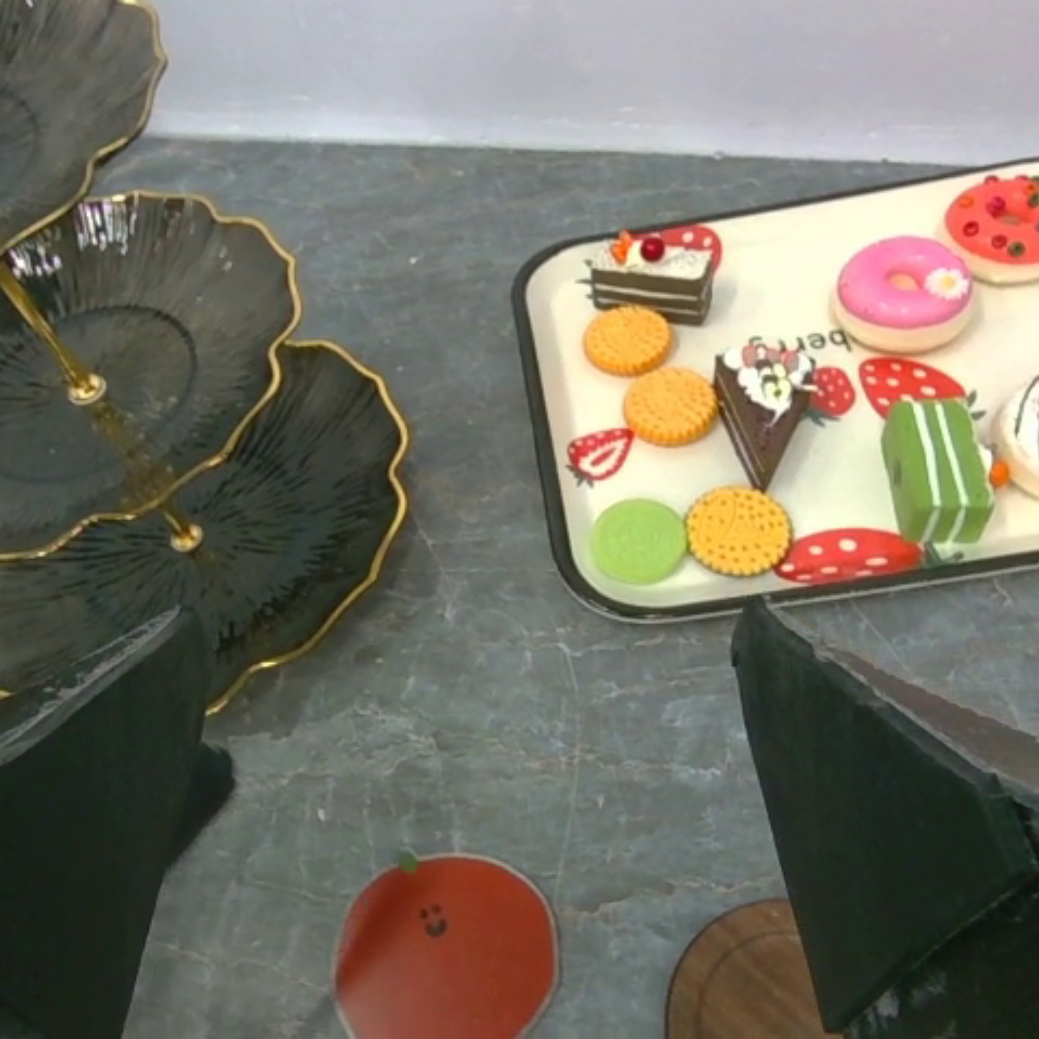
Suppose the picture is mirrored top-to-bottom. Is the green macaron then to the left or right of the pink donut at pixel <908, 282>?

left

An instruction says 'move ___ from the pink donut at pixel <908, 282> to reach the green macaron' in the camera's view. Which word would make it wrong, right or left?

right

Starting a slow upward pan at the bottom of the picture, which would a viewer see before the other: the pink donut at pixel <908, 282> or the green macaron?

the green macaron

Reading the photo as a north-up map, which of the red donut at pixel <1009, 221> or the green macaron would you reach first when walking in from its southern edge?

the green macaron

